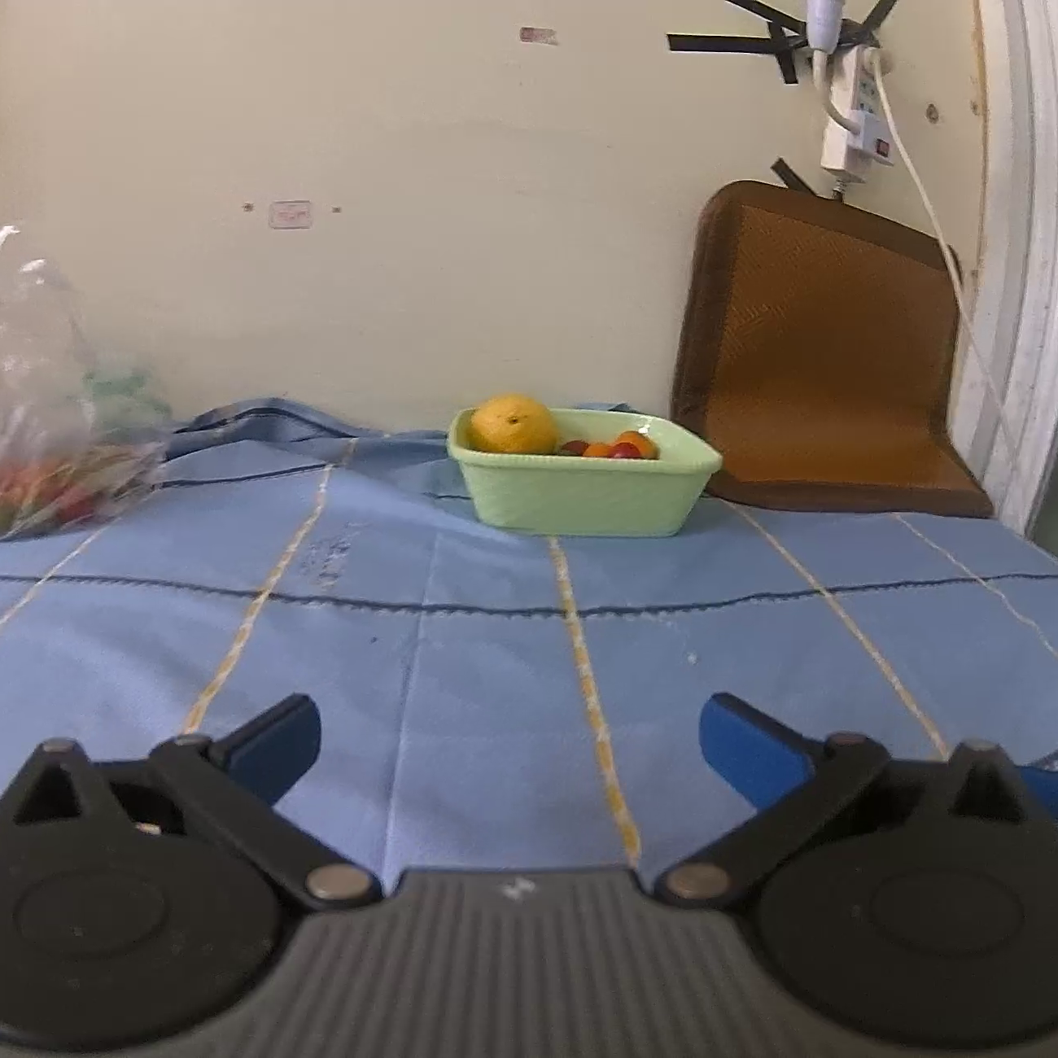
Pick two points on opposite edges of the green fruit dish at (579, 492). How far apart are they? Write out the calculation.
Actual size ~ 15.2 cm
Opposite edges: (461, 469), (711, 476)
Size in the image = sqrt((711 - 461)**2 + (476 - 469)**2) = 250 px
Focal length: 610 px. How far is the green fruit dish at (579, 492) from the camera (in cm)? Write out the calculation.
Distance = focal length * actual size / size in the image = 610 * 15.2 / 250 = 37.1 cm
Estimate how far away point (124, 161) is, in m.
0.355
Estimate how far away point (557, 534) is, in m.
0.373
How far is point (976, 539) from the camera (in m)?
0.415
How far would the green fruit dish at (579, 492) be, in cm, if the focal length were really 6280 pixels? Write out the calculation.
Distance = focal length * actual size / size in the image = 6280 * 15.2 / 250 = 381.8 cm
